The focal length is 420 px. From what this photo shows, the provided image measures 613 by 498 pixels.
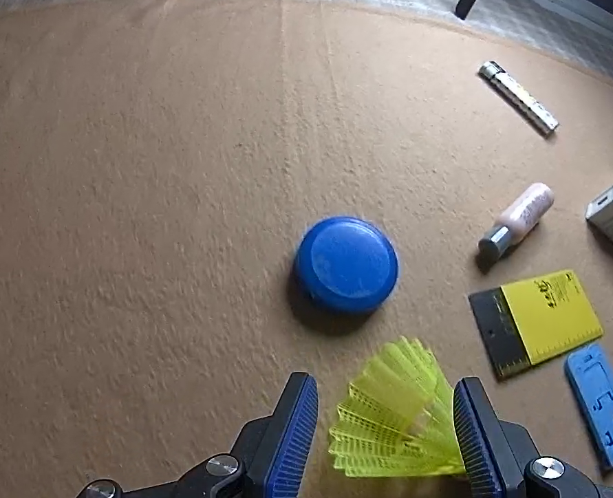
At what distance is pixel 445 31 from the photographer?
34.2 centimetres

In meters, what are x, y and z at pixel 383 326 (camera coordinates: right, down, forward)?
(0.038, 0.038, 0.204)

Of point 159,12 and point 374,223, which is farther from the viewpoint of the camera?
point 159,12

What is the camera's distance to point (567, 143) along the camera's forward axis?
308 mm

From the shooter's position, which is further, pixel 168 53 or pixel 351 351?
pixel 168 53

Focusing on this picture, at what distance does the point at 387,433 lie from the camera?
149mm

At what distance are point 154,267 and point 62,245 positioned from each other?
0.053 meters

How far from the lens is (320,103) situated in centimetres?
26.3

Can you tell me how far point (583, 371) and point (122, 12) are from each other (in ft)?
1.361

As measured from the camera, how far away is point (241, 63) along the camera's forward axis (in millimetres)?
267

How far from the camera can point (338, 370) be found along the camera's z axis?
19.0 centimetres

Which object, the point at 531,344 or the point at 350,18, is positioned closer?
the point at 531,344

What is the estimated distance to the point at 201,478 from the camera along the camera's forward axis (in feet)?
0.245

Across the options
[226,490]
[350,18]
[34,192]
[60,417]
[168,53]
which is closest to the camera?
[226,490]

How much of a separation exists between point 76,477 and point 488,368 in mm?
211

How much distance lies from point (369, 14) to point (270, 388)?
309 mm

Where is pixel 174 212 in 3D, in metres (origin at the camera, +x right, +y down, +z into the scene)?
(-0.068, -0.019, 0.210)

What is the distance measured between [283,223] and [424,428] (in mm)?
123

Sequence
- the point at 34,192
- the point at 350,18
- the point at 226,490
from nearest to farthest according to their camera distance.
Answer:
the point at 226,490
the point at 34,192
the point at 350,18

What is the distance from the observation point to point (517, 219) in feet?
0.747

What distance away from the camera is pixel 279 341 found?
19.1cm

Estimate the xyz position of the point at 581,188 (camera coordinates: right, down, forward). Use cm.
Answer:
(21.7, -5.2, 28.5)

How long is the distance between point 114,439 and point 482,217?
0.238 meters
